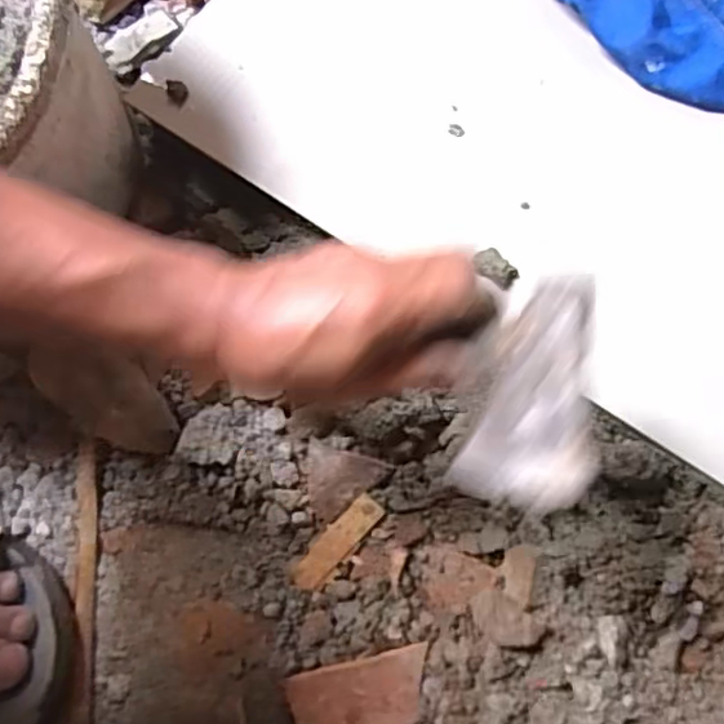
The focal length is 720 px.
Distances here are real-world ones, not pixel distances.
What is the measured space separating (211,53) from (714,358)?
0.40 metres

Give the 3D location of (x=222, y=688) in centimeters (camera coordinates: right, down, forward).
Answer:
(-7.9, 19.4, 46.3)

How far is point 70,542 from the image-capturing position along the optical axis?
0.51 m

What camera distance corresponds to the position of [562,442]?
281 millimetres

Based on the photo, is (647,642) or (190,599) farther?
(190,599)

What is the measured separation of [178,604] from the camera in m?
0.48

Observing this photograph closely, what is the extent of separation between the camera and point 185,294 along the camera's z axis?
309mm

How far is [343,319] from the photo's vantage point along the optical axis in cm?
29.8

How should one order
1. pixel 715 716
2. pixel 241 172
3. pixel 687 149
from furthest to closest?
pixel 241 172 > pixel 687 149 > pixel 715 716

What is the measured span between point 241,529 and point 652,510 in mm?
258

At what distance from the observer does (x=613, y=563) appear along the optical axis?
397 mm

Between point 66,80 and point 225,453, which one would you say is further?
point 225,453

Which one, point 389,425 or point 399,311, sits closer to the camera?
point 399,311

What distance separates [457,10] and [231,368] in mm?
338

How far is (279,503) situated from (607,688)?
22.4cm

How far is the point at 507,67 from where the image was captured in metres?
0.48

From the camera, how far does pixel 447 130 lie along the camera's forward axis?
47.6 cm

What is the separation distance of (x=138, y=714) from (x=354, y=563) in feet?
0.51

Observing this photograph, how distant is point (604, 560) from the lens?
0.40 meters

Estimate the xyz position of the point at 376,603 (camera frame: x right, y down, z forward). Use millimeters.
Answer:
(12, 145, 452)

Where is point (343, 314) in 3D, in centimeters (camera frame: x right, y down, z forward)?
(-0.6, -2.0, 29.7)

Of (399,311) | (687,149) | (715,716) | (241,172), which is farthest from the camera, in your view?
(241,172)

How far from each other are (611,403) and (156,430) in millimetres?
291
